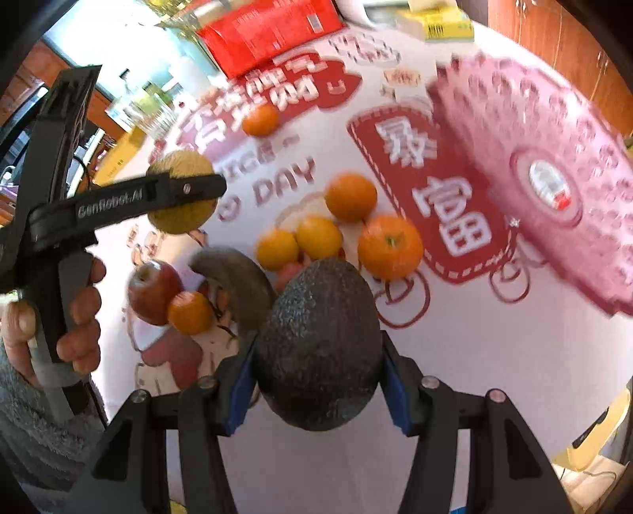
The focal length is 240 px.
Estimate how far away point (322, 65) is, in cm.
29.3
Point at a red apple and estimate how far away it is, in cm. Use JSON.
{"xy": [154, 282], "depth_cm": 18.9}
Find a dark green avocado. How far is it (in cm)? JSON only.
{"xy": [319, 343], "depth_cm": 8.7}
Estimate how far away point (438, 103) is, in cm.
12.6
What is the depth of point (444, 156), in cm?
18.7
